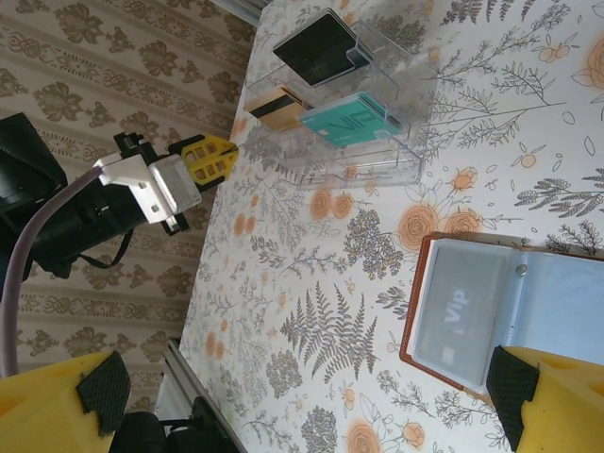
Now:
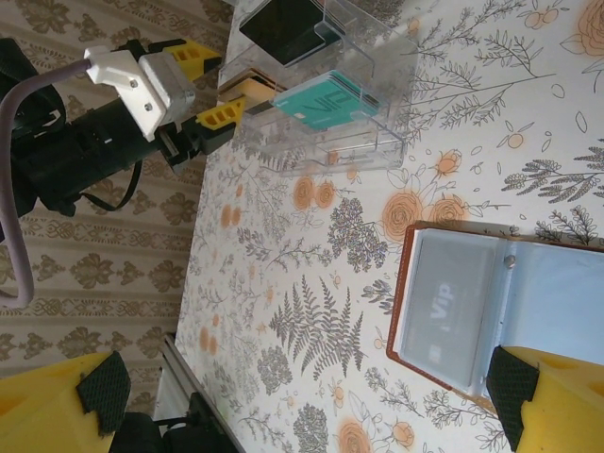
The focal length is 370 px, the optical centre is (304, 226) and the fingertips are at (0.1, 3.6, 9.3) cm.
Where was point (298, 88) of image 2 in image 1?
[326, 106]
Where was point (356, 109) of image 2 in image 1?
[380, 128]
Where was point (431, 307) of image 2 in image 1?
[446, 311]
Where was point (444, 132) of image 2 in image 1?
[461, 151]
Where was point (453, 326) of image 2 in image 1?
[466, 329]
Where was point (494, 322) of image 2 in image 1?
[505, 326]
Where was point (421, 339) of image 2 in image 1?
[434, 342]
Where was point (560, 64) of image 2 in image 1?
[570, 94]
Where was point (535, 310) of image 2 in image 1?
[546, 314]
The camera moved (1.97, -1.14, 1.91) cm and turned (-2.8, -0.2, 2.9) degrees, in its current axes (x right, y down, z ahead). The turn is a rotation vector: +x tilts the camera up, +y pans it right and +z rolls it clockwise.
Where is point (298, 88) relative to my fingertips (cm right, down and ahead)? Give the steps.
In image 1: (326, 106)
Lens distortion: small
With the camera's turn undone = (326, 106) rotated by (2.8, 0.2, -2.9) degrees = (321, 85)
Disparity in x = 321 - 298 = 23 px
Pixels from centre = 321 - 304 = 17 px
Depth = (focal length × move right - pixels from centre × move ahead) / disparity = (370 × 1.97 - 17 × 1.91) / 23 = (728.9 - 32.47) / 23 = 696.43 / 23 = 30.3 cm
Right of the camera = (x - centre x) × depth / focal length = (298 - 304) × 30.3 / 370 = -0.5 cm
Down from the camera = (y - centre y) × depth / focal length = (88 - 226) × 30.3 / 370 = -11.3 cm
Offset = (right, down, depth) - fingertips = (-0.5, -11.3, 30.3) - (0.1, 3.6, 9.3) = (-0.6, -14.9, 21.0) cm
Between the fingers? no
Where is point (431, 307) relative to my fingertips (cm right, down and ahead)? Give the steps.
In image 1: (446, 311)
Lens distortion: small
With the camera's turn undone = (446, 311) rotated by (2.8, 0.2, -2.9) degrees = (450, 285)
Disparity in y = 285 - 307 = -22 px
Pixels from centre = 285 - 226 = 59 px
Depth = (focal length × move down - pixels from centre × move ahead) / disparity = (370 × (-1.14) - 59 × 1.91) / (-22) = (-421.8 - 112.69) / (-22) = -534.49 / (-22) = 24.3 cm
Right of the camera = (x - centre x) × depth / focal length = (431 - 304) × 24.3 / 370 = 8.3 cm
Down from the camera = (y - centre y) × depth / focal length = (307 - 226) × 24.3 / 370 = 5.3 cm
Offset = (right, down, depth) - fingertips = (8.3, 5.3, 24.3) - (0.1, 3.6, 9.3) = (8.2, 1.7, 15.0) cm
Between the fingers? no
